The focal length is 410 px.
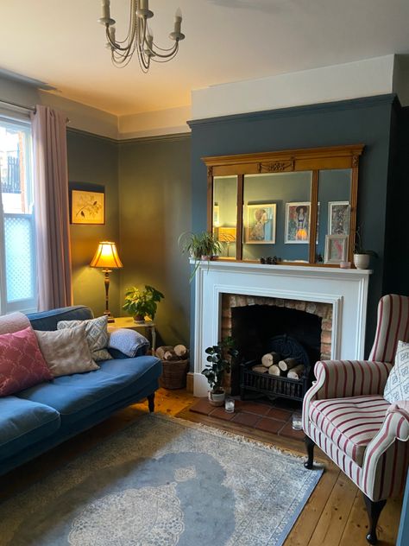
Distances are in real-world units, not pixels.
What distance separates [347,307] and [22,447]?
2341 millimetres

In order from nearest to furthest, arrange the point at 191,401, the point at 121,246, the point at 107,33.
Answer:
1. the point at 107,33
2. the point at 191,401
3. the point at 121,246

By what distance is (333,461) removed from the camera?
2461 millimetres

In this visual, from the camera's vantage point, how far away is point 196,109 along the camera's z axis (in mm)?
3586

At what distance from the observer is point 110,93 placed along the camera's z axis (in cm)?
368

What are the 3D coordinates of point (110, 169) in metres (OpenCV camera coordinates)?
(-1.02, -1.12, 4.41)

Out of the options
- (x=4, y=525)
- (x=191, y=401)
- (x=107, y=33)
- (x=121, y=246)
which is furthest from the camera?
(x=121, y=246)

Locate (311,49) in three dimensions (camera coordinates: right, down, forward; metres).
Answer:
(0.72, -1.50, 2.73)

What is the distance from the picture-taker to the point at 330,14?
89.4 inches

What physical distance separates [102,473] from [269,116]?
9.40 ft

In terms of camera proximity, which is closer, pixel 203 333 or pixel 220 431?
pixel 220 431

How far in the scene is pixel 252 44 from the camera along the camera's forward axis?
8.72 ft

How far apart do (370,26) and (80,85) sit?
7.63 feet

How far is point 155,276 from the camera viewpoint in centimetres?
438

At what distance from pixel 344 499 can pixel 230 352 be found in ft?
4.81

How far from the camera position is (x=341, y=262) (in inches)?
121

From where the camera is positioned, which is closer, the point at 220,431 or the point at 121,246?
the point at 220,431

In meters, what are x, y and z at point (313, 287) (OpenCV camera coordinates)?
(0.86, 0.11, 3.20)

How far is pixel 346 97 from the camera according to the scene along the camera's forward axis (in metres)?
2.96

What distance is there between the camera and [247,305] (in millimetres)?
3604

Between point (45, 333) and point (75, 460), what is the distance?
36.9 inches

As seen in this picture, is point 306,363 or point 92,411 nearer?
point 92,411

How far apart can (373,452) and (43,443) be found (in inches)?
72.4
